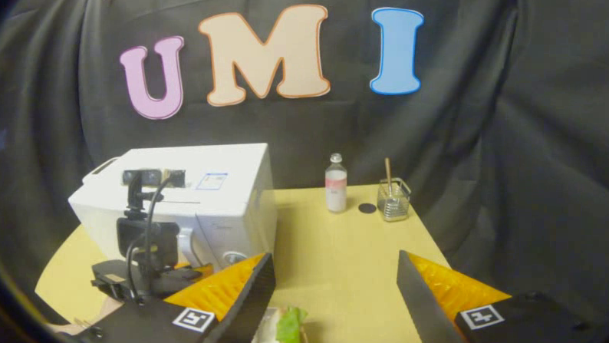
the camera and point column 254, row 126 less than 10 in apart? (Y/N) N
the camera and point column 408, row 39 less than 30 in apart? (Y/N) Y
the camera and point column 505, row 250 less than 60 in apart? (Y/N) Y
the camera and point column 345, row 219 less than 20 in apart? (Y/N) N
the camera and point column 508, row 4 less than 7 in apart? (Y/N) N
